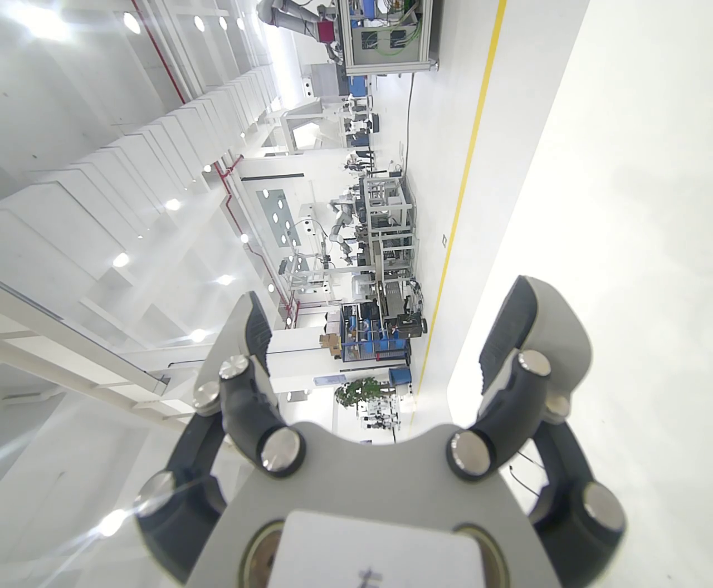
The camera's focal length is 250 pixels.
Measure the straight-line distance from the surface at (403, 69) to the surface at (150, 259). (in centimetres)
449 centimeters
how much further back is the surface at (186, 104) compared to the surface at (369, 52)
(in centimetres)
134 centimeters
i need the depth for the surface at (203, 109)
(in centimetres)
388 centimeters
